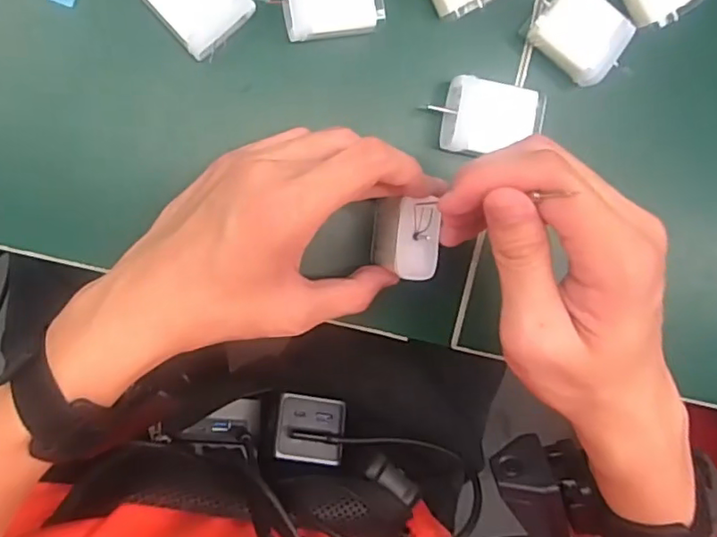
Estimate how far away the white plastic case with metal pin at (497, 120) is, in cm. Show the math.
Endpoints: (442, 115), (542, 115)
Real size ≈ 5.6 cm
Apparent size = 542 − 442 = 100 px
Focal length ≈ 570 px
Distance from the camera = focal length × real size / apparent size = 570 × 5.6 / 100 = 31.9 cm
